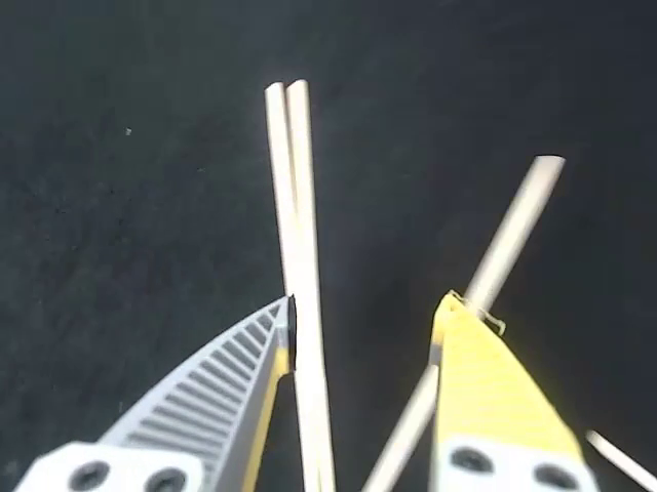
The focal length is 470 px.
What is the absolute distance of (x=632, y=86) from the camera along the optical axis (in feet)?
0.694

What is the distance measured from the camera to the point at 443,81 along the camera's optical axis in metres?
0.200

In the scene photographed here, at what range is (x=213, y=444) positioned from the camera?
0.267 feet

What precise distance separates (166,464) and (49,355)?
12.8cm

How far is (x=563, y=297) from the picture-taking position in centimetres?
20.4

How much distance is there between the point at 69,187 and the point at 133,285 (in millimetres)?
45

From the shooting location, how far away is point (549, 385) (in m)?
0.201

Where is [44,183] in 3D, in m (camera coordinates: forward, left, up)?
(0.177, 0.103, 0.021)

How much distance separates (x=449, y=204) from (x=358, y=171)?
41mm

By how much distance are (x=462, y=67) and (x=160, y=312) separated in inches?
6.34

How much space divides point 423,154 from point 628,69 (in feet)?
0.349

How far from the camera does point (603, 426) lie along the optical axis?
20.4 cm

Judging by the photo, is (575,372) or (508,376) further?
(575,372)

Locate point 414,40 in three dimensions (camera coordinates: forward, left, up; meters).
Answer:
(0.198, -0.041, 0.085)

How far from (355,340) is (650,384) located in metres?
0.136

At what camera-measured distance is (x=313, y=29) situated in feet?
0.633

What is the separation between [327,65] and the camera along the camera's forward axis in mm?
193

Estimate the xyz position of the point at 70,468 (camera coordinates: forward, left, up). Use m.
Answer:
(0.071, 0.037, -0.035)

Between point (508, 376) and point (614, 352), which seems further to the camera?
point (614, 352)

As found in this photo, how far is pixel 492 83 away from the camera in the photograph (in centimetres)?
20.2
